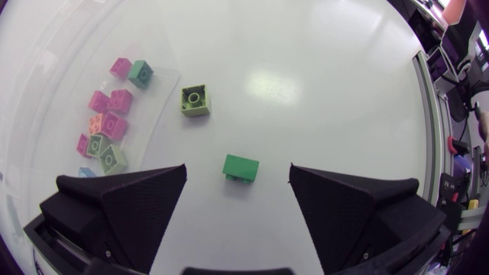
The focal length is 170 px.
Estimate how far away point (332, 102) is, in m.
0.206
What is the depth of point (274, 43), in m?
0.245
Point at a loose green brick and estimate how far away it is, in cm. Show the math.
Location: (241, 167)
Opposite edges: (224, 165), (256, 173)
Apparent size = √((256 − 224)² + (173 − 165)²) = 33 px
Actual size ≈ 3.1 cm
Distance = focal length × actual size ÷ apparent size = 170 × 3.1 ÷ 33 = 16.0 cm
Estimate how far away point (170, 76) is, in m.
0.217
